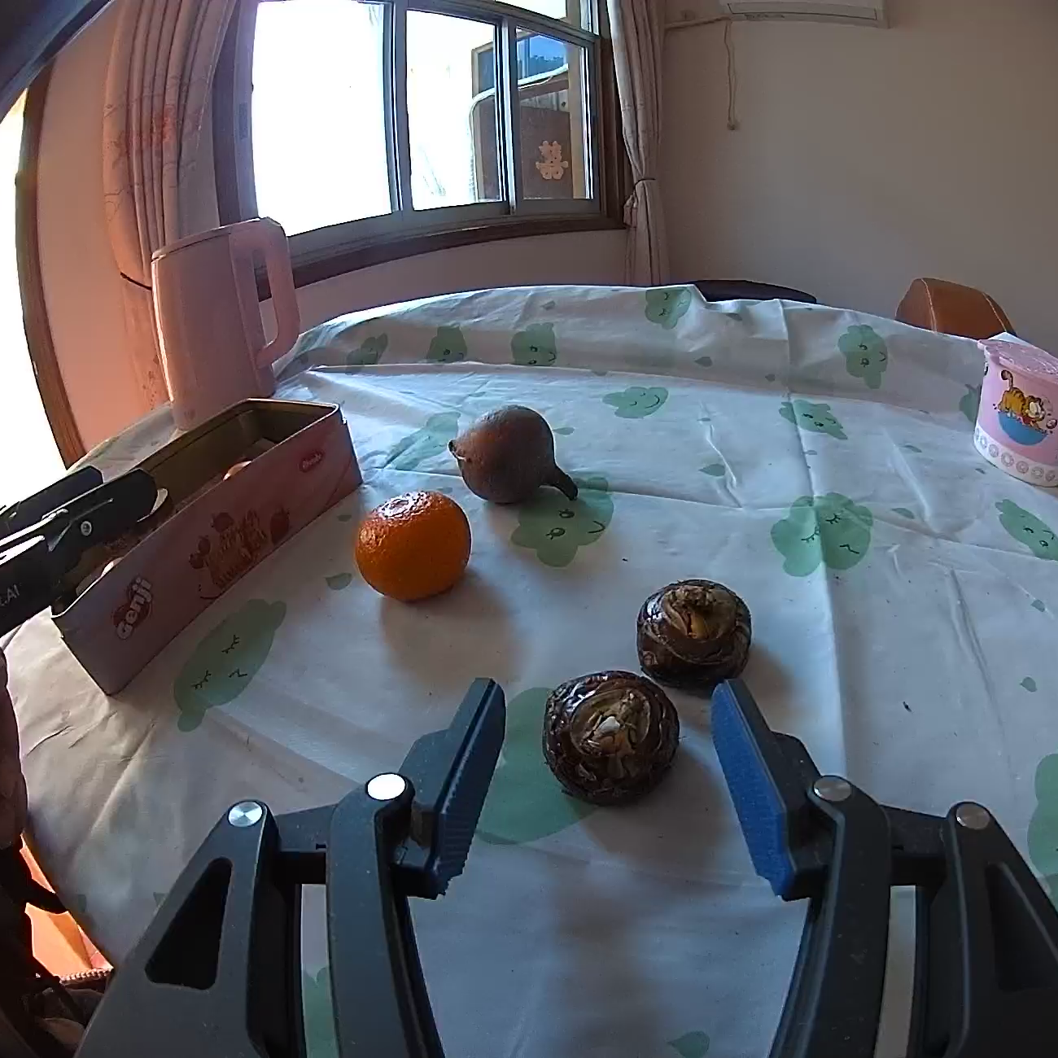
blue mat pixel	not in the image
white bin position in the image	no white bin in view
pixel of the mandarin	<412, 545>
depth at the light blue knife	not in this picture
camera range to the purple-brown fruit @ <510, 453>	0.215 m
